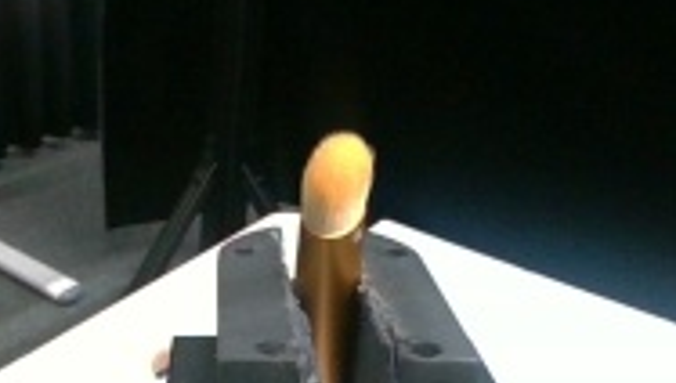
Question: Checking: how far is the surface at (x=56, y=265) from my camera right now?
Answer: 180.5 centimeters.

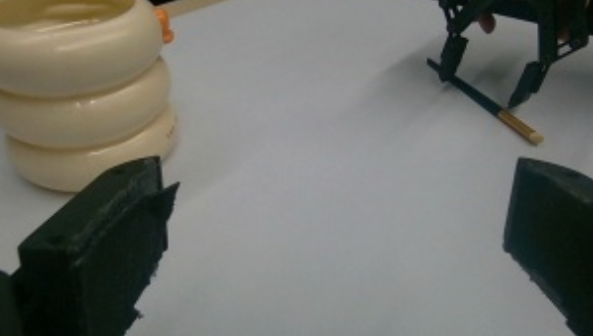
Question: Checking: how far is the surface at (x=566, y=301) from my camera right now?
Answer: 8.1 centimeters.

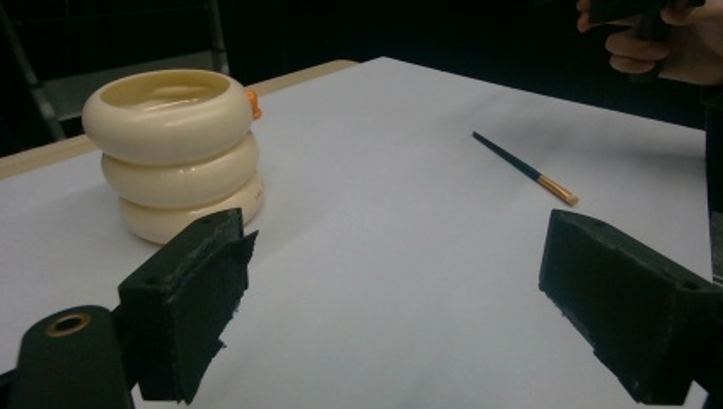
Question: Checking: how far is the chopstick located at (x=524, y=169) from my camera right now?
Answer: 37.2 centimeters.

